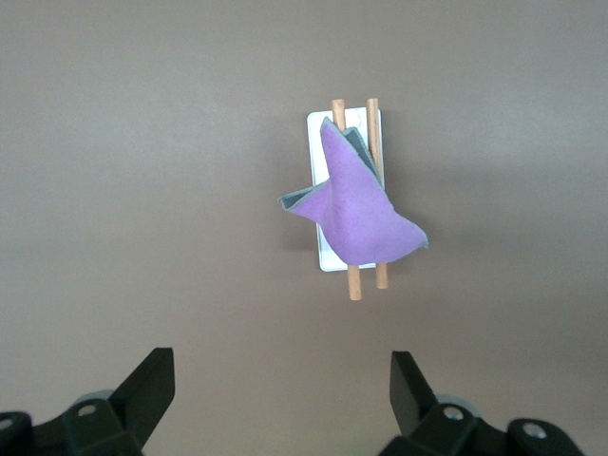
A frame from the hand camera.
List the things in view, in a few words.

Cloth, two wooden sticks, white rectangular object, black gripper fingers

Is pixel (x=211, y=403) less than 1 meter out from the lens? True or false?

True

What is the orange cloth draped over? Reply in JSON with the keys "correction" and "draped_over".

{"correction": "The cloth is purple, not orange.", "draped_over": "two wooden sticks"}

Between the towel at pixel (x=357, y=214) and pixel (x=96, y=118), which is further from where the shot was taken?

Pixel (x=96, y=118)

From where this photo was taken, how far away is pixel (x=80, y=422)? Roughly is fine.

0.10 meters

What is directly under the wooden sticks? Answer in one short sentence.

A white rectangular object is under the sticks.

